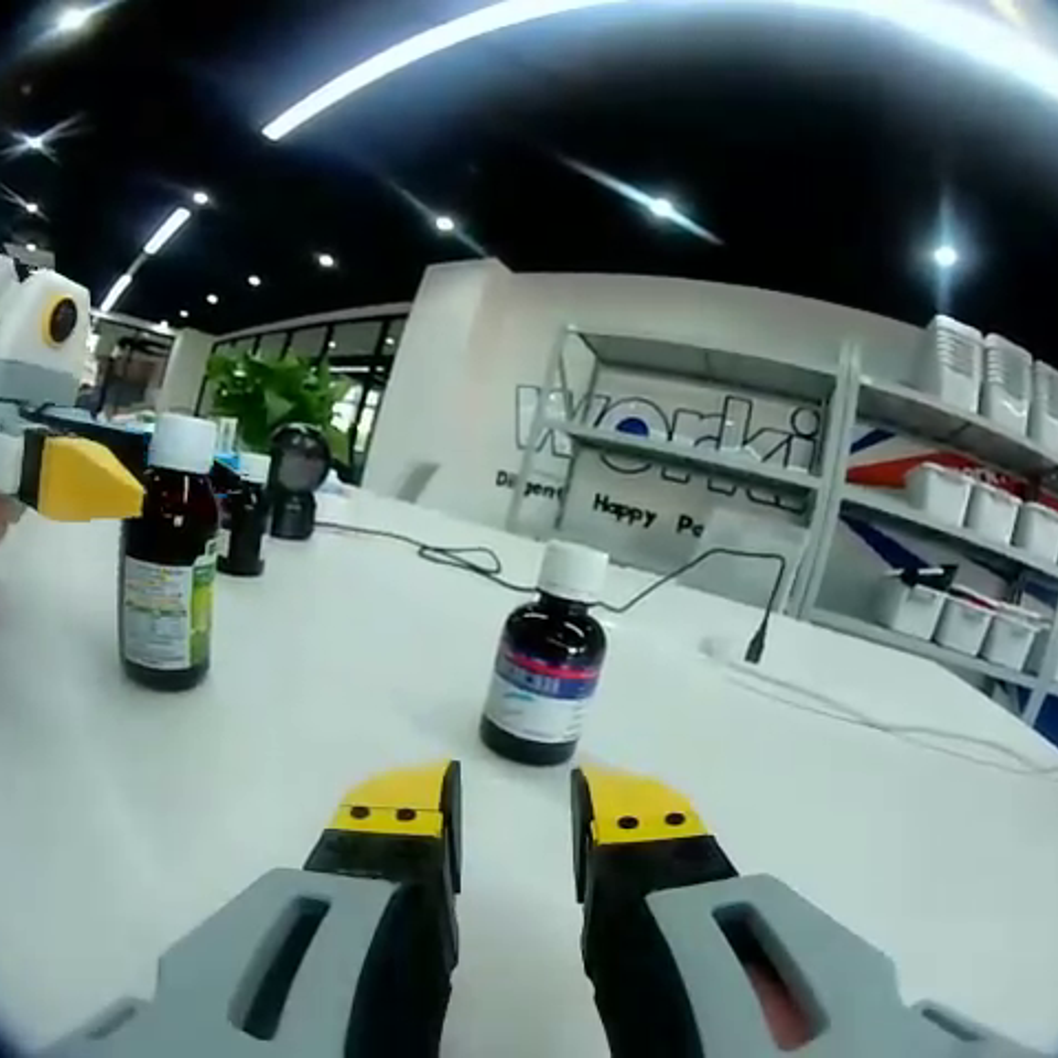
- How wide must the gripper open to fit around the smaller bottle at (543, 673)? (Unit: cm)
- 4.6cm
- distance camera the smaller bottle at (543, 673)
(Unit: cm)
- 18.7cm
